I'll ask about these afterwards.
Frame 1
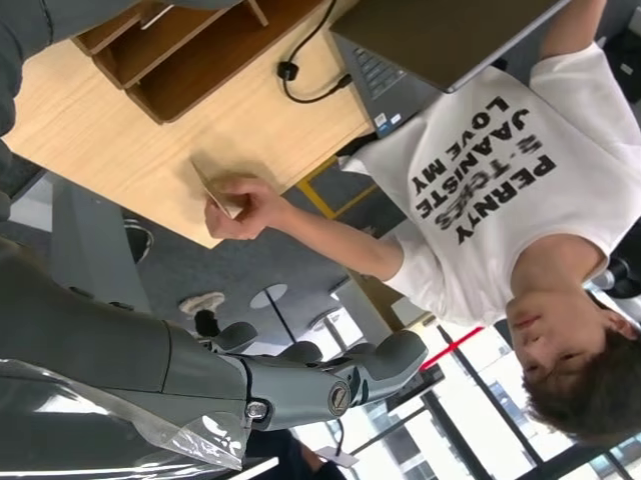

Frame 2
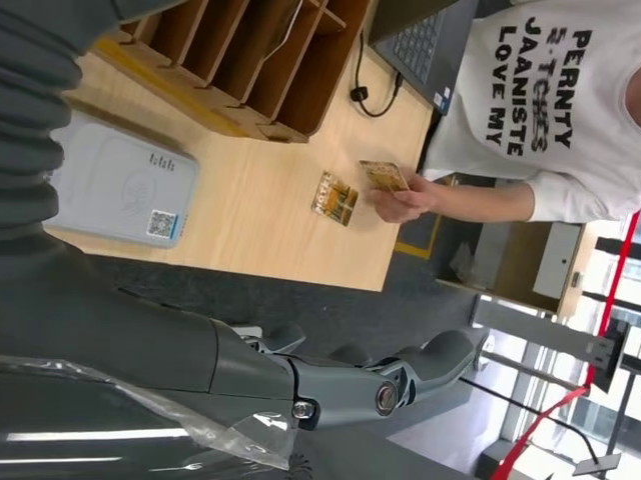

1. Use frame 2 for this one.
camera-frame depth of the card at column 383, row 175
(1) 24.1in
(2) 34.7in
(1)
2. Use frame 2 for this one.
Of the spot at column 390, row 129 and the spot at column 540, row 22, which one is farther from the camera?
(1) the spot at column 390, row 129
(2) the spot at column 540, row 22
(2)
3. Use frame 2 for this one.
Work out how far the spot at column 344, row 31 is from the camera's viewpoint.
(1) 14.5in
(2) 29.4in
(1)
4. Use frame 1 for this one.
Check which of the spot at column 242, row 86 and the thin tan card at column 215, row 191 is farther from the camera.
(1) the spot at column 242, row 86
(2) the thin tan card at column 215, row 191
(2)
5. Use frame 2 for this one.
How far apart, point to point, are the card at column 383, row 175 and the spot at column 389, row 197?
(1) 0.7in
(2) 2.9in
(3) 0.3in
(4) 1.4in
(4)
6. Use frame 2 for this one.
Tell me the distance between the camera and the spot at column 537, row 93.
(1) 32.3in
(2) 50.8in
(1)
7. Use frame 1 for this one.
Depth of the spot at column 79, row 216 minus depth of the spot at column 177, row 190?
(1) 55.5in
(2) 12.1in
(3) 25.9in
(3)
